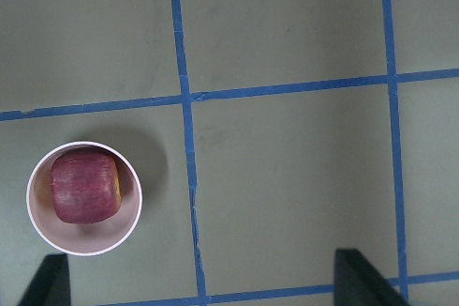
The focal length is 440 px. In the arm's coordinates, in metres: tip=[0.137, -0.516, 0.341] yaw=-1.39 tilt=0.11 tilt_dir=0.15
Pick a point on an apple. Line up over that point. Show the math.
Apple: at (84, 177)
Spot straight below the gripper: (179, 156)
Error right in the image ~ -0.099 m
Error up in the image ~ -0.014 m
Image right, in the arm's axes = (cos(yaw), sin(yaw)) = (cos(-1.39), sin(-1.39)) = (0.180, -0.984)
Image up, in the arm's axes = (-sin(yaw), cos(yaw)) = (0.984, 0.180)
Move = error right * image right + error up * image up = -0.099 * (0.180, -0.984) + (-0.014) * (0.984, 0.180) = (-0.032, 0.095) m
Target = tip + move = (0.137, -0.516) + (-0.032, 0.095) = (0.105, -0.421) m
Length of the move = sqrt((-0.032)**2 + 0.095**2) = 0.100 m
Lined up before the move (within 0.02 m)? 0.100 >= 0.02, so no
